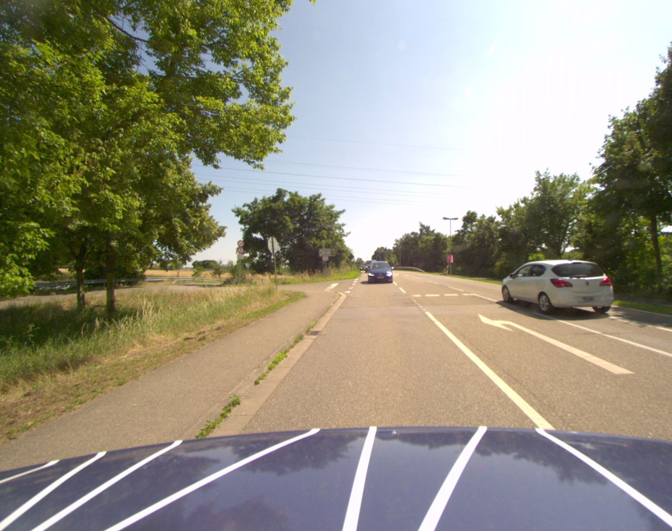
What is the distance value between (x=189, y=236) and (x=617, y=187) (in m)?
18.9

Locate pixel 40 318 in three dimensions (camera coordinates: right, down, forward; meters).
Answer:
(-11.87, 2.19, 14.82)

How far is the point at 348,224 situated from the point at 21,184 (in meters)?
34.7

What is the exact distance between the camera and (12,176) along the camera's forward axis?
3.63 m

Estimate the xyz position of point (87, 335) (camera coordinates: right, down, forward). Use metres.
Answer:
(-8.19, 2.33, 11.95)

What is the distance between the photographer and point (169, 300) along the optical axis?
2051 centimetres

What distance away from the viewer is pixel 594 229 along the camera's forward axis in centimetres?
1805

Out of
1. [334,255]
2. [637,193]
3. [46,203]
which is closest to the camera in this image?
[46,203]

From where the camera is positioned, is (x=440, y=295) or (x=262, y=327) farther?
(x=440, y=295)

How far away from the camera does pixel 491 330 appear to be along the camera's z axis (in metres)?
7.30

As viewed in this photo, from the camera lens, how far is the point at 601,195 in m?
15.2

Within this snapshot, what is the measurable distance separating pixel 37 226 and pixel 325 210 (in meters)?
32.8

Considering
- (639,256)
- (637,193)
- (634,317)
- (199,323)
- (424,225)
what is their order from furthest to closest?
(424,225) > (639,256) > (637,193) > (199,323) > (634,317)

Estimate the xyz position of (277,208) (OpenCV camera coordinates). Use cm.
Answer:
(-544, -555, 3244)

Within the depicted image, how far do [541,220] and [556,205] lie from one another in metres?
2.50

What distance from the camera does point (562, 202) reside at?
926 inches

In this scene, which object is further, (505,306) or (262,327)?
(505,306)

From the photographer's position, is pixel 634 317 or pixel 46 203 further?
pixel 634 317

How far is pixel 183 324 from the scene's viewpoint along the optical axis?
9621 mm

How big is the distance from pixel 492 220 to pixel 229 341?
3819 cm

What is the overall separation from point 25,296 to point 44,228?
72.6 inches

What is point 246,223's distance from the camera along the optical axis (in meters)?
35.2

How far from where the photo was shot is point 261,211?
1298 inches
